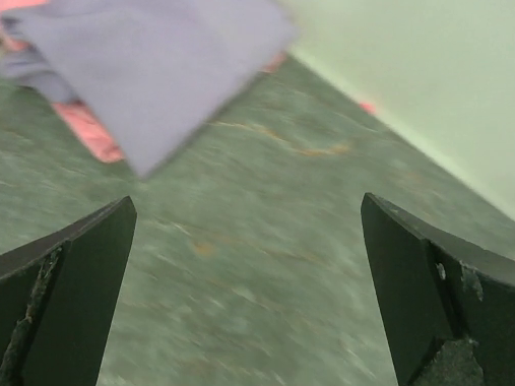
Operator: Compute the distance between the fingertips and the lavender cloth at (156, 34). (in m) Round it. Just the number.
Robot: 0.28
